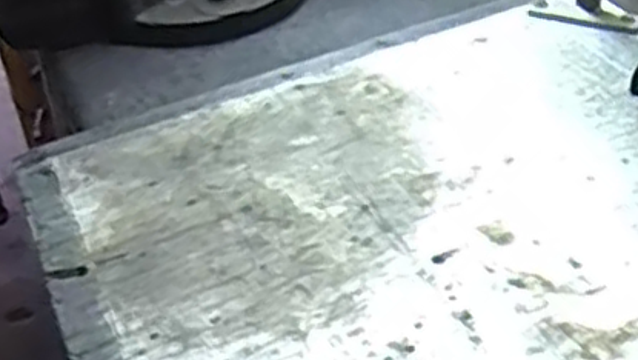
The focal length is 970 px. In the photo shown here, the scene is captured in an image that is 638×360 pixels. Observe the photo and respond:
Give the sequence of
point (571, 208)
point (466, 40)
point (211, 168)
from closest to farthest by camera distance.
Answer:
point (571, 208) → point (211, 168) → point (466, 40)

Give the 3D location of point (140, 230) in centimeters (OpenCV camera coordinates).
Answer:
(-13.7, 3.8, 74.7)

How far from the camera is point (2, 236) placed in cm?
203.6

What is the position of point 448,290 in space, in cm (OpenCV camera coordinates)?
(8.7, 7.3, 65.7)

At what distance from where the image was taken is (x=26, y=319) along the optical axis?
77.07 inches

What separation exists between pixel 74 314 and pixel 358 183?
234 millimetres

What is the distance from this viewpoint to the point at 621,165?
0.74m

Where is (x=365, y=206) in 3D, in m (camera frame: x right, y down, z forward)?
(0.035, 0.020, 0.737)

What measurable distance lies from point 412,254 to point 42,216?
0.30 metres

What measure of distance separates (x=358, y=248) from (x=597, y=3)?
394mm

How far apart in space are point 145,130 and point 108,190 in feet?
0.27

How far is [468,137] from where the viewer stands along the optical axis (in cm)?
79.1

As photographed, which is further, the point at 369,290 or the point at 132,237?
the point at 132,237

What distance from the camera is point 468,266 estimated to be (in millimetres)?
673

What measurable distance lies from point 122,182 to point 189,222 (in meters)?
0.08

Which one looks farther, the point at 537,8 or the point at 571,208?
the point at 537,8

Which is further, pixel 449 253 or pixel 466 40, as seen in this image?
pixel 466 40

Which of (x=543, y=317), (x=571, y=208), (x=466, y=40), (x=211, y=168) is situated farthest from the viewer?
(x=466, y=40)

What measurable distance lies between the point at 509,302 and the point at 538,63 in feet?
0.97

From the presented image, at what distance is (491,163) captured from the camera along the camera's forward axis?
0.76 m

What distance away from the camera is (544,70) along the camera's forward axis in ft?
2.81

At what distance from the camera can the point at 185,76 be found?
965 mm

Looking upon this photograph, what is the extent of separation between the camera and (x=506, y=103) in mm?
820
